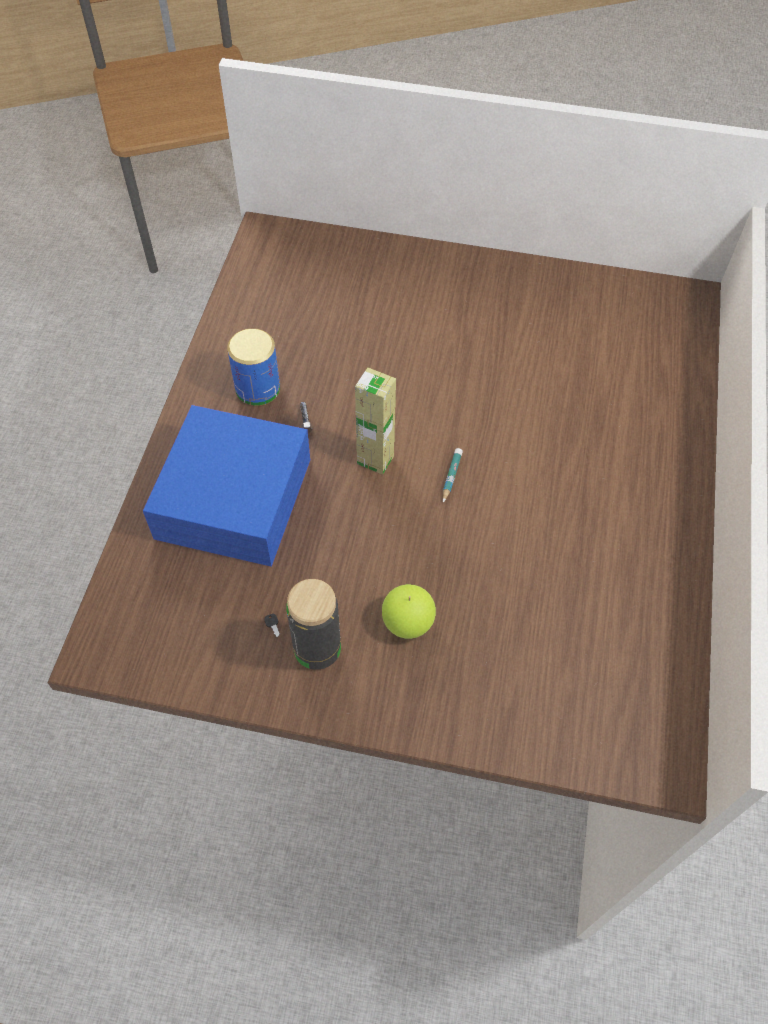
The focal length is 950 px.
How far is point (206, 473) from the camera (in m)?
1.394
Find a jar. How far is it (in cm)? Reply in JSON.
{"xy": [314, 624], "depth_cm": 119.7}
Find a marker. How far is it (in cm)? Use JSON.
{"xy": [452, 473], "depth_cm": 148.1}
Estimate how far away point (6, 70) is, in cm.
333.5
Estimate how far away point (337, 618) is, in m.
1.233
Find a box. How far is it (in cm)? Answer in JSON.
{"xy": [229, 485], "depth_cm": 138.3}
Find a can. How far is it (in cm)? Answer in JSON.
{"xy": [254, 366], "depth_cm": 147.8}
